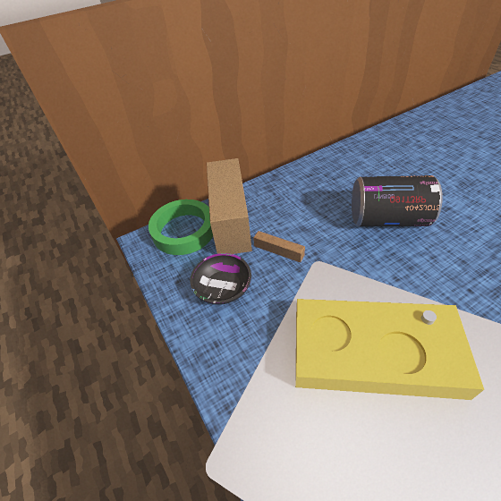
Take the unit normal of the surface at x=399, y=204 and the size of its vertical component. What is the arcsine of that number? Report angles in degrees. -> 35
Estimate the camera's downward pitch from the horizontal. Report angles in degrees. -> 49
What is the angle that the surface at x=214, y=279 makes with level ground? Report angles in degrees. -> 1
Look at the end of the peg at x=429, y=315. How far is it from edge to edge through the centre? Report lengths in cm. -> 1.4
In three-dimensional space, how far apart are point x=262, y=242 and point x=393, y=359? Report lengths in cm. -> 23.2
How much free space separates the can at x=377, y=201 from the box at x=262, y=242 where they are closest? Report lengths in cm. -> 8.9
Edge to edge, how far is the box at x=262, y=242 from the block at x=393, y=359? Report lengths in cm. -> 8.2
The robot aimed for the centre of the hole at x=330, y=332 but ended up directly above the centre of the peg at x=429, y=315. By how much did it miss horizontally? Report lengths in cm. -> 11.1
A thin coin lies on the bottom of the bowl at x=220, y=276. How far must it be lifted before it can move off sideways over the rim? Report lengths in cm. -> 1.9
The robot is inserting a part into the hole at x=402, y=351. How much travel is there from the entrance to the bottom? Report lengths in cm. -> 0.5
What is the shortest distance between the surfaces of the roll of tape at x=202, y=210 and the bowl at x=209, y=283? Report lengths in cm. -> 4.0
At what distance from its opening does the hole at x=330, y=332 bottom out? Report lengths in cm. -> 0.4
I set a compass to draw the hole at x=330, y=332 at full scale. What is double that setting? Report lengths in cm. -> 4.4
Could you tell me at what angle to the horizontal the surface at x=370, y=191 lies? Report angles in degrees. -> 24
